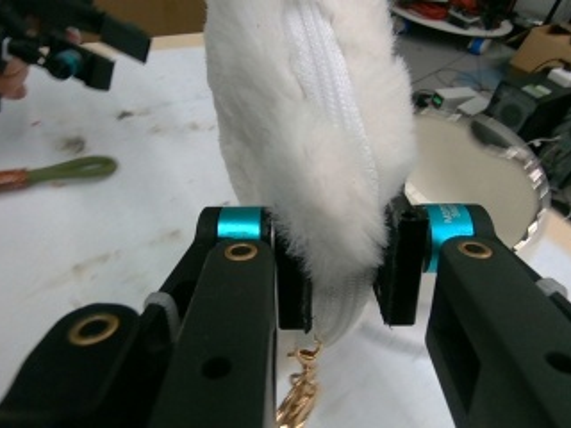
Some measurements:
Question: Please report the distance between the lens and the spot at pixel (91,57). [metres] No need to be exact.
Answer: 0.27

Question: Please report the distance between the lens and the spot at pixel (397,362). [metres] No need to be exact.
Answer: 0.25

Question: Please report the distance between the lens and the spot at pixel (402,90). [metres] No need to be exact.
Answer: 0.10

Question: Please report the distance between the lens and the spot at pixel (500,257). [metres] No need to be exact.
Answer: 0.07

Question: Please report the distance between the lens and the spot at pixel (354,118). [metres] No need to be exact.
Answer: 0.09

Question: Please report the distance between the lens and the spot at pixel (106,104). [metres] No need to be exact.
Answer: 0.42

